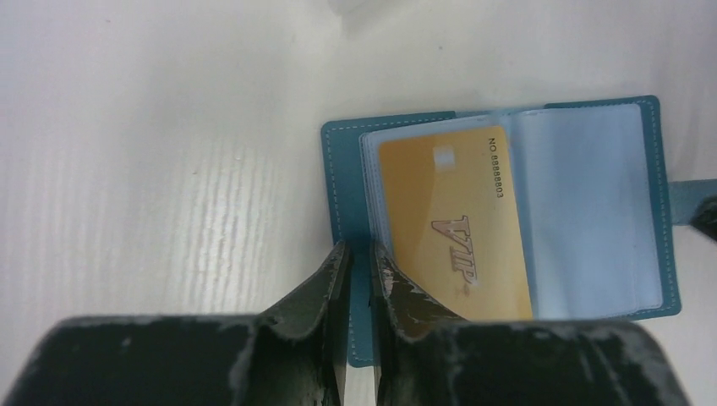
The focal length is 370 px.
distance from fingertips to the gold card at (446,177): 4.6cm.
the teal wallet at (596,194) offset from fingertips along pointing direction: 2.5cm.
sideways move to the teal wallet at (596,194): 10.6cm to the right.
